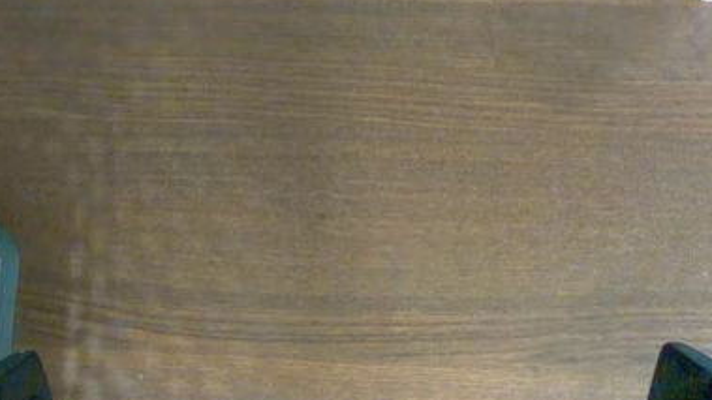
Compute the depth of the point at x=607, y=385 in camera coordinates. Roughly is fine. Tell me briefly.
It's roughly 438 millimeters from the lens.

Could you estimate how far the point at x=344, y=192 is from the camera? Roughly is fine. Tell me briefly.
Its depth is about 463 millimeters.

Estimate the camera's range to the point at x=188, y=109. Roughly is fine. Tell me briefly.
Roughly 476 millimeters.

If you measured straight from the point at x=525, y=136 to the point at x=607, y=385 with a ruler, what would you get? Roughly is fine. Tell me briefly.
About 189 millimeters, straight-line.

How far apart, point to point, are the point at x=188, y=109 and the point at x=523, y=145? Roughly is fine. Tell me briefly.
It's about 260 millimeters.

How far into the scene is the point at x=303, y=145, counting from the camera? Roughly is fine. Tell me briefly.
About 469 millimeters from the camera.

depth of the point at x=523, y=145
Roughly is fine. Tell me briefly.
Close to 463 millimeters.

